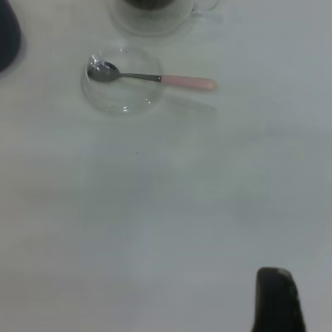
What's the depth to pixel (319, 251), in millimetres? 471 millimetres
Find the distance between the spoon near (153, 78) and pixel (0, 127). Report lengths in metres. 0.162 metres
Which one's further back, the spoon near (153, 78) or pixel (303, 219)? The spoon near (153, 78)
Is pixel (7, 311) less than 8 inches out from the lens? No
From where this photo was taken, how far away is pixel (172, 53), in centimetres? 57.9 centimetres
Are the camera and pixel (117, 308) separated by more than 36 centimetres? Yes
